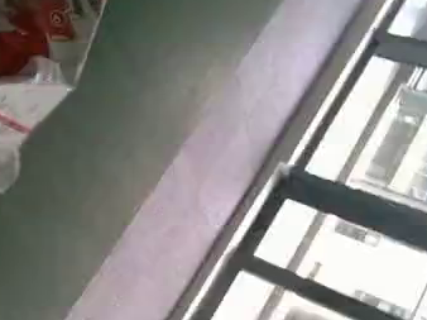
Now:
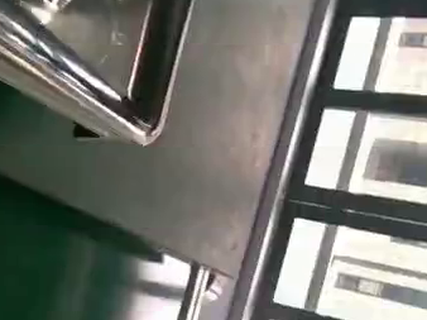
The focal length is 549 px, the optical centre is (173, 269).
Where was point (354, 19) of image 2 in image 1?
[288, 201]
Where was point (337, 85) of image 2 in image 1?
[259, 255]
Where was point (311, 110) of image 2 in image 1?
[228, 265]
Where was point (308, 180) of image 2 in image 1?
out of view
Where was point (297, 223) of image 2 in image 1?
out of view
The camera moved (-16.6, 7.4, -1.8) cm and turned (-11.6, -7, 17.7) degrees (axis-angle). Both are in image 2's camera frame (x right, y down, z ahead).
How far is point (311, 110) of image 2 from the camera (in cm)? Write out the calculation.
Match in image 1: (228, 265)
Lens distortion: small
With the camera's turn undone = (228, 265) rotated by (11.6, 7, -17.7) degrees = (277, 124)
Shift in x = 277 - 311 = -34 px
Pixels from centre = 277 - 173 = 104 px
Depth = (focal length × move right - pixels from centre × move ahead) / shift = (549 × (-16.6) - 104 × (-1.8)) / (-34) = (-9113.4 - (-187.2)) / (-34) = -8926.2 / (-34) = 262.5 cm
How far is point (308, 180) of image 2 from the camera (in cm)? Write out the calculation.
Match in image 1: out of view, so can't triangulate
Depth by eye ≈ 254.9 cm
